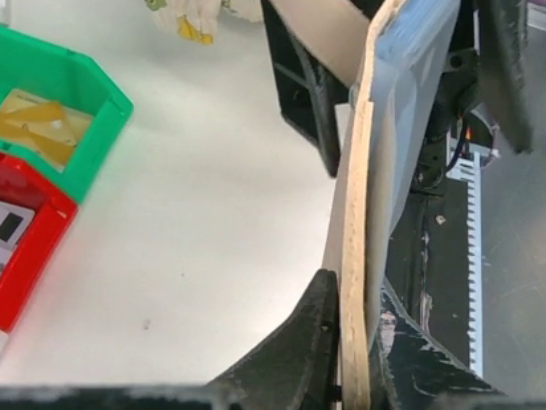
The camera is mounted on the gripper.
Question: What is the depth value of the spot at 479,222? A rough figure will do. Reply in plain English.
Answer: In this image, the depth of the spot at 479,222 is roughly 63 cm.

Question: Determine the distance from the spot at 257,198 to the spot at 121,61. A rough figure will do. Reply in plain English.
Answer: Measured point to point, the spot at 257,198 and the spot at 121,61 are 21 cm apart.

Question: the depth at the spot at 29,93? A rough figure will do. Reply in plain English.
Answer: In this image, the depth of the spot at 29,93 is roughly 60 cm.

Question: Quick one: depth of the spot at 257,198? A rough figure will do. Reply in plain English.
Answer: From the viewpoint of this photo, the spot at 257,198 is 60 cm away.

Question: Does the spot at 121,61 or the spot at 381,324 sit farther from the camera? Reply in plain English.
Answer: When the spot at 121,61 and the spot at 381,324 are compared by camera distance, the farther is the spot at 121,61.

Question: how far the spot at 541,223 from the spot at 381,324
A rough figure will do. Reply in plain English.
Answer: Measured point to point, the spot at 541,223 and the spot at 381,324 are 62 cm apart.

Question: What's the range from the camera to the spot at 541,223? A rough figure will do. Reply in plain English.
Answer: The spot at 541,223 is at a depth of 65 cm.

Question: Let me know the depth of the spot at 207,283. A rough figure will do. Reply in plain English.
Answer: The spot at 207,283 lies at roughly 54 cm from the camera.

